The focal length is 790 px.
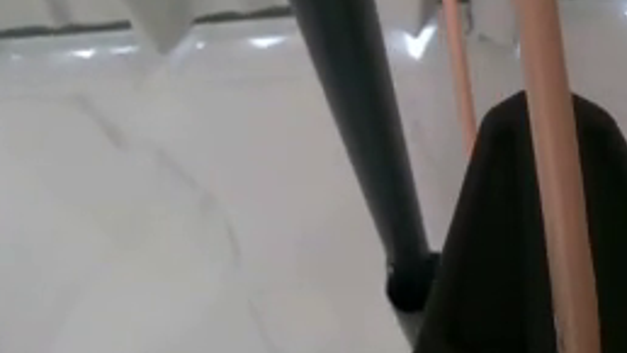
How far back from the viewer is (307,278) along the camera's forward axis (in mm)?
1176

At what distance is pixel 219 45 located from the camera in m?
1.358

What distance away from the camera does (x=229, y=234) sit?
122.7cm

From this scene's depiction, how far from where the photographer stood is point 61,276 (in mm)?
1250

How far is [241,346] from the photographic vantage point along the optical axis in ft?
3.792

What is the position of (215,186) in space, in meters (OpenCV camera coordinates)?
(-0.143, 0.014, 1.262)

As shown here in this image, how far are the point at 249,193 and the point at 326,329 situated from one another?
24.5 centimetres

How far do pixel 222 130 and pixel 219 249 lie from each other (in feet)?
0.643

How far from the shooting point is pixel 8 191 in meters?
1.321

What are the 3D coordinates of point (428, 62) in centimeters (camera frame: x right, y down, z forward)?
(19.0, -18.7, 128.0)

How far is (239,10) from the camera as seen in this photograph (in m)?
1.358

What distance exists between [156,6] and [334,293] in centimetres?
52.7

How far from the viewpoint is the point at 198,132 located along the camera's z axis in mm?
1304

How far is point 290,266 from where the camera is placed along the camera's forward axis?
119.0 centimetres

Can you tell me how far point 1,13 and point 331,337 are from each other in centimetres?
76.5

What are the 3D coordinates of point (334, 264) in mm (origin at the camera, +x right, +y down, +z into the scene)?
(34, 127, 1179)
